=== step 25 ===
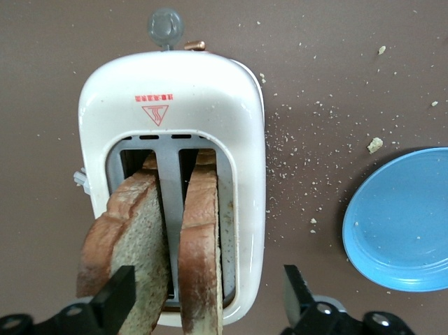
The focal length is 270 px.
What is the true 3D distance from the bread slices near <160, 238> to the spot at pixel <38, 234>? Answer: 31.8 cm.
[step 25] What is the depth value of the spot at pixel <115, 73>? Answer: 16.6 cm.
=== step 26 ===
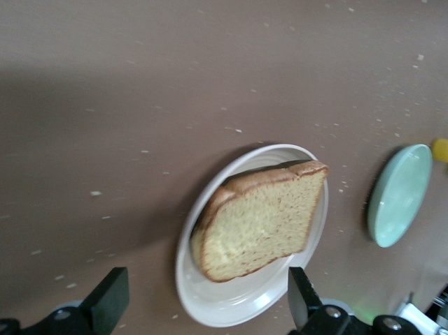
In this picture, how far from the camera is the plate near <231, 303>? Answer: 29.1 cm.
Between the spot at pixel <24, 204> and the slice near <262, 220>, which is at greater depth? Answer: The slice near <262, 220>.
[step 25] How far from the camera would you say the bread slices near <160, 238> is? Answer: 20.6 cm.
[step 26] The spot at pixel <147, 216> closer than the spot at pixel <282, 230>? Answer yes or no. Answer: Yes.
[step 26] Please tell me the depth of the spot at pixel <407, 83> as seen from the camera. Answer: 42.1 cm.
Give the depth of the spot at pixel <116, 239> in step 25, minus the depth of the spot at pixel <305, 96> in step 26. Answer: -13.8 cm.
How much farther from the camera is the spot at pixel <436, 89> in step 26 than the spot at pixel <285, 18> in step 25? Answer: 21.1 cm.
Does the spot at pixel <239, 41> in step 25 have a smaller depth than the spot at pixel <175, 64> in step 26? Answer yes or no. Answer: No.
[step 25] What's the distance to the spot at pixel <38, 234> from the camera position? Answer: 41.1 cm.
